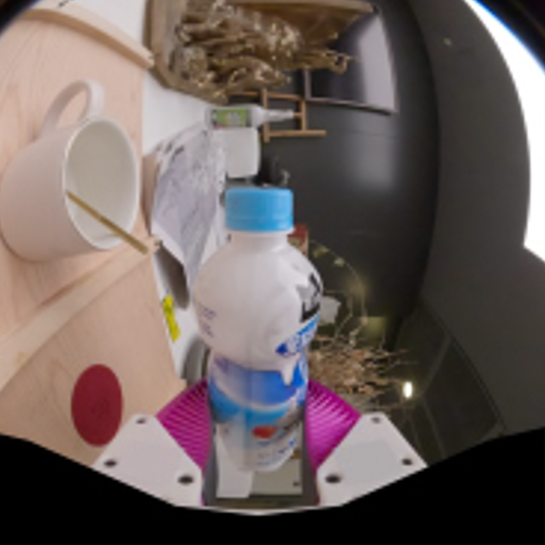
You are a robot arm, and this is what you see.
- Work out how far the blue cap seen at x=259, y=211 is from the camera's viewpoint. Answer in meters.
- 0.090 m
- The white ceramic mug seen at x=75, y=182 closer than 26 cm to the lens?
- Yes
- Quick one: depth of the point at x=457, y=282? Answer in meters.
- 2.017 m
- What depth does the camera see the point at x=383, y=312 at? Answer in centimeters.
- 293.8 cm
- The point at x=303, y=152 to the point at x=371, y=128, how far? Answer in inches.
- 28.4 in
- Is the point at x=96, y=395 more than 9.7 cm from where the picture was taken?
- Yes
